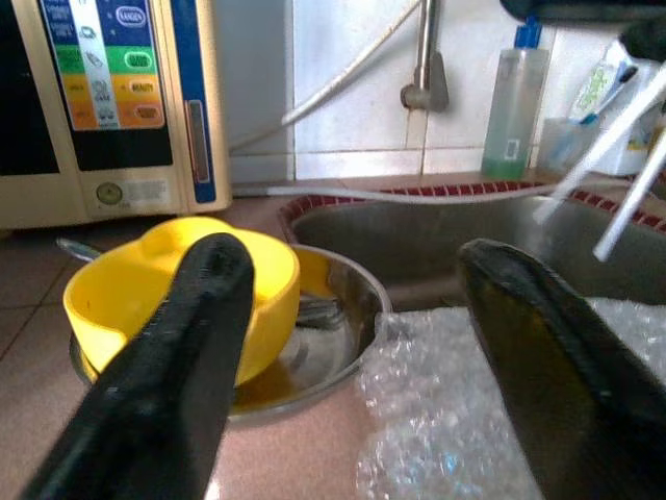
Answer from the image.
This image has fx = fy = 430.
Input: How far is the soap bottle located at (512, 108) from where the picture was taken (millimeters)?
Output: 565 mm.
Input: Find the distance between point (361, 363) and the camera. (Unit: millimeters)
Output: 183 mm.
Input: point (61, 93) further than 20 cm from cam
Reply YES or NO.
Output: YES.
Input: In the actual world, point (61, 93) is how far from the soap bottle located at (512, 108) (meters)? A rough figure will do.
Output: 0.52 m.
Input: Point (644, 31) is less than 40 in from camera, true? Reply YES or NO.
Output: YES.
